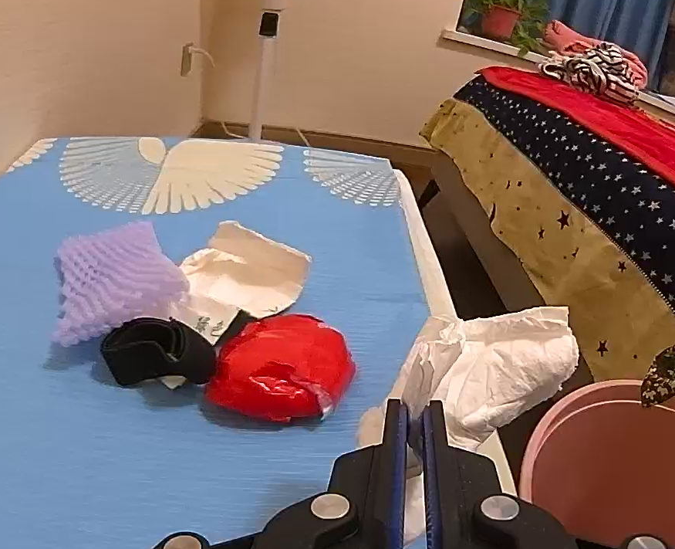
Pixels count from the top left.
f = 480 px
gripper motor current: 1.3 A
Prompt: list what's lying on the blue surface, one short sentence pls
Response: There's a purple foam net, a cream crumpled sheet, a black rolled band and a shiny red crumpled item.

Prompt: Which is the closer of the two, the red wrapper located at 280,366 or the bin located at 669,509?
Response: red wrapper

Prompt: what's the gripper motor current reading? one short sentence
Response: The gripper motor current reads 1.3 A.

Prompt: Could you work out the distance between the crumpled white tissue located at 494,363 and the surface at 150,238 (centimeters)?
Response: 27.6

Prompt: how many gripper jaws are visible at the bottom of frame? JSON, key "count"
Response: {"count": 2}

Prompt: between the crumpled white tissue located at 494,363 and the surface at 248,113 which is further from camera
Response: surface at 248,113

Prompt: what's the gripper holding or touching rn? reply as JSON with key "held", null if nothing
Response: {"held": "crumpled white tissue"}

